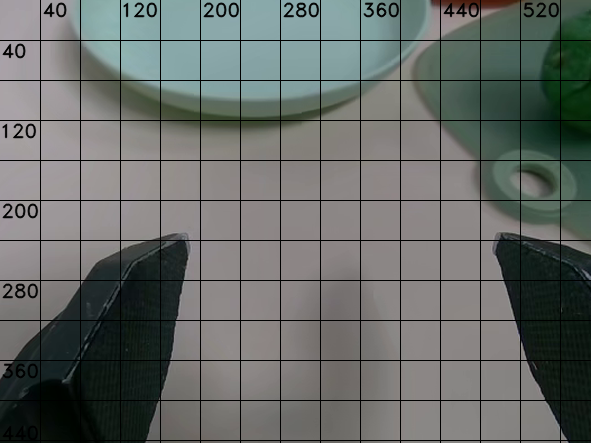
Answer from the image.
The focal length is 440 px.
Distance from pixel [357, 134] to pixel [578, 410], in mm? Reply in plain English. Best guess: 157 mm.
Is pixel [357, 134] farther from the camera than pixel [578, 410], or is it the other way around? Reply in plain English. That would be pixel [357, 134].
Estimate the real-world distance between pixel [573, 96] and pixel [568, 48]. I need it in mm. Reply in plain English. It comes to 20 mm.
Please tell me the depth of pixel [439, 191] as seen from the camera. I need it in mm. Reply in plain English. 189 mm.
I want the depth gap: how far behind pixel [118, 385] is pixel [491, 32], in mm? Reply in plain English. About 191 mm further away.
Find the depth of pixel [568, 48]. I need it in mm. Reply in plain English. Roughly 181 mm.
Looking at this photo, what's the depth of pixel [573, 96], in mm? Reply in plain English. Looks like 183 mm.
